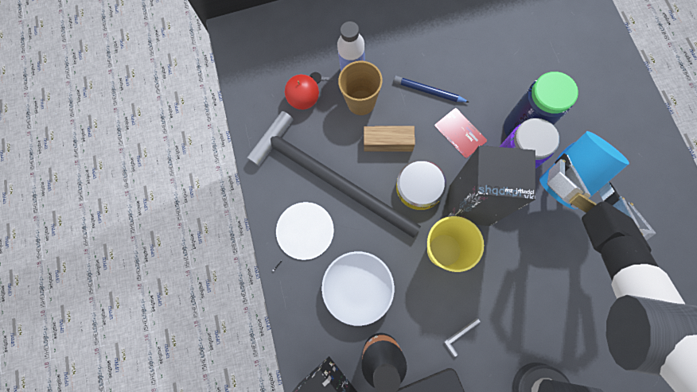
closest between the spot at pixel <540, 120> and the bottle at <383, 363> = bottle at <383, 363>
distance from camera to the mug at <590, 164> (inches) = 22.4
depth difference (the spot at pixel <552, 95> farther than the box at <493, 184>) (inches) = 3.4
